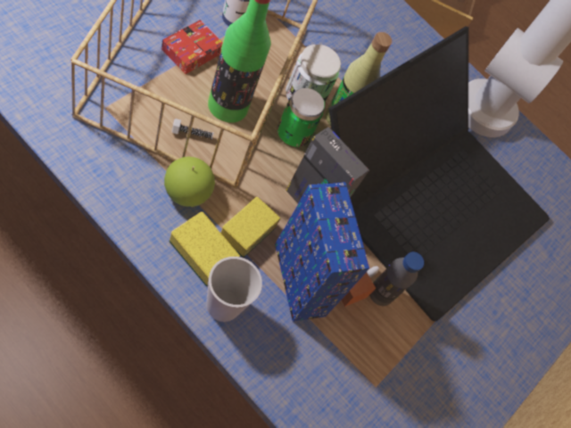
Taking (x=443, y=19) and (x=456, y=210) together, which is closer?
(x=456, y=210)

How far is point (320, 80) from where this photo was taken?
1262mm

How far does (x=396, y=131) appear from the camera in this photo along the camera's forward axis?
1252 millimetres

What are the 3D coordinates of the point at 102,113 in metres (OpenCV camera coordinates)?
(-0.303, -0.166, 1.176)

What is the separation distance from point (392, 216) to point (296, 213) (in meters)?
0.259

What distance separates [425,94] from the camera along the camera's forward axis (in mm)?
1270

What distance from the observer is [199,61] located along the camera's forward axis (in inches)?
51.69

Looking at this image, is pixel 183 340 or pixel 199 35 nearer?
pixel 199 35

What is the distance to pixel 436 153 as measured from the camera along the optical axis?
4.480 ft

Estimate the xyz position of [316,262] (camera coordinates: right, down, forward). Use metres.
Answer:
(0.045, 0.070, 1.018)

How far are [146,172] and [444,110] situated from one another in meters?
0.566

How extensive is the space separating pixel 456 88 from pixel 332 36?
0.289 metres

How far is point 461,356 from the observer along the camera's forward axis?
1195 millimetres

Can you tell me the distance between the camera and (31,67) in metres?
1.240

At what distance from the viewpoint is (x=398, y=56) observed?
58.04 inches

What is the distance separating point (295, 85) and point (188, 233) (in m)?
0.360

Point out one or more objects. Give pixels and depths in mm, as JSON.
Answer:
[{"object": "box", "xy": [320, 251], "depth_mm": 997}, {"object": "bolt", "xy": [194, 131], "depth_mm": 1244}, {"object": "sponge", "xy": [250, 226], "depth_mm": 1163}]

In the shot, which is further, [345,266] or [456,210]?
[456,210]
